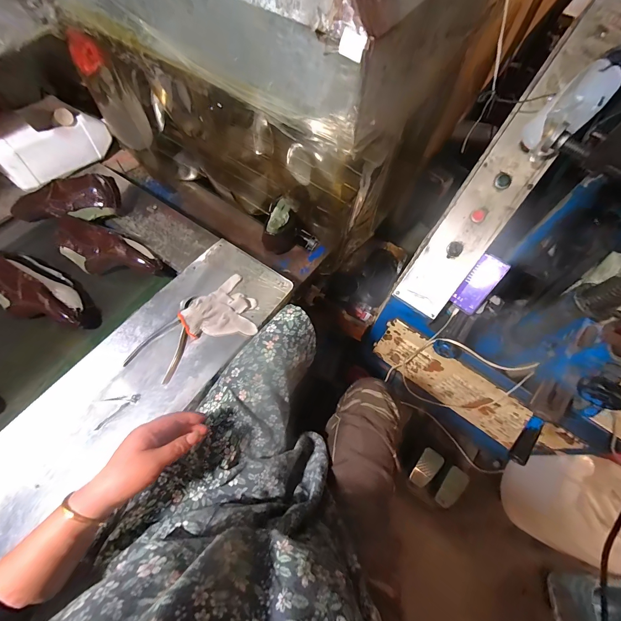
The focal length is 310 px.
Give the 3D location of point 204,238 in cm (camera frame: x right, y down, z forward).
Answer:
(-25.8, -17.5, 75.2)

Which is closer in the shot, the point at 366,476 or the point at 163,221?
the point at 366,476

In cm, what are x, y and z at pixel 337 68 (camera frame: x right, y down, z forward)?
(3.6, -31.5, 40.4)

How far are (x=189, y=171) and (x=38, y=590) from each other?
0.926m

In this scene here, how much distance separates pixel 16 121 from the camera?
0.815m

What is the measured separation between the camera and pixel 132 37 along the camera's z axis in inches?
23.27

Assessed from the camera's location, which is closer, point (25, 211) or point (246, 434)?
point (246, 434)

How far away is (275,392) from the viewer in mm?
561

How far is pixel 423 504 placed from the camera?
3.772ft

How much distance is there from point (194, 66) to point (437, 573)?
5.137 feet

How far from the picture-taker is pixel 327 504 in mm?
503

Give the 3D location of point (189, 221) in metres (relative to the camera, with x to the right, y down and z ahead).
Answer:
(-0.301, -0.222, 0.772)

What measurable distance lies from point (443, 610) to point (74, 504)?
124.7cm

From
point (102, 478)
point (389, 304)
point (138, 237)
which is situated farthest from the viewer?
point (389, 304)

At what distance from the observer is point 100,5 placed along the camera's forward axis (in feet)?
1.919

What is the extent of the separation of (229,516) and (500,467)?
4.037 feet

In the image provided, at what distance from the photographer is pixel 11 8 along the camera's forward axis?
66.0cm

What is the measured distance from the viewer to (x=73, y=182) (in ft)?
2.377

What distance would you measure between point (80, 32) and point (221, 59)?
0.417 meters

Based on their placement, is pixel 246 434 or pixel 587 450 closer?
pixel 246 434

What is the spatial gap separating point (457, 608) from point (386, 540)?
916mm

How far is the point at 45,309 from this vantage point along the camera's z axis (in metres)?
0.636

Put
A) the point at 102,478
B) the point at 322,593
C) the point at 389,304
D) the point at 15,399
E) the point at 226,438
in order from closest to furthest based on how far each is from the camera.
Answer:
the point at 322,593
the point at 102,478
the point at 226,438
the point at 15,399
the point at 389,304
